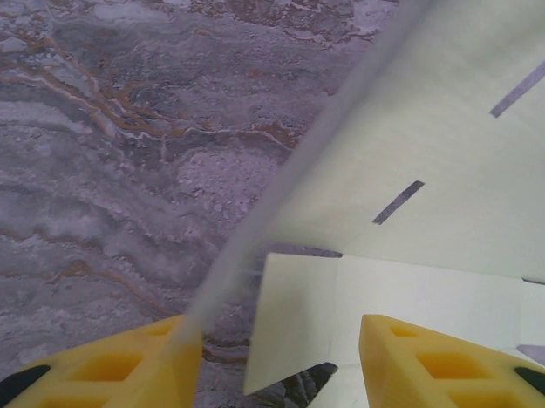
Is the spot at [105, 23] farther from the camera than the spot at [64, 311], or is it the other way around?
[1] the spot at [105, 23]
[2] the spot at [64, 311]
[1]
How much distance lies between the spot at [123, 111] and the spot at [27, 156], point to point?
[1] 0.010 m
[2] 0.047 m
[3] 0.022 m
[4] 0.102 m
[2]
If you measured from the camera, how much farther would the spot at [123, 111] be than the spot at [61, 271]?
[1] 0.066 m
[2] 0.032 m
[2]
Tell me the distance from the viewpoint to the spot at [234, 282].
[1] 0.159 m
[2] 0.085 m
[1]
I want to know how far the spot at [281, 179] is from the camera.
[1] 0.450 m
[2] 0.288 m
[3] 0.185 m
[3]
Would you say the spot at [27, 156] sits under 0.2 m away from the camera?
[1] No
[2] Yes
[2]
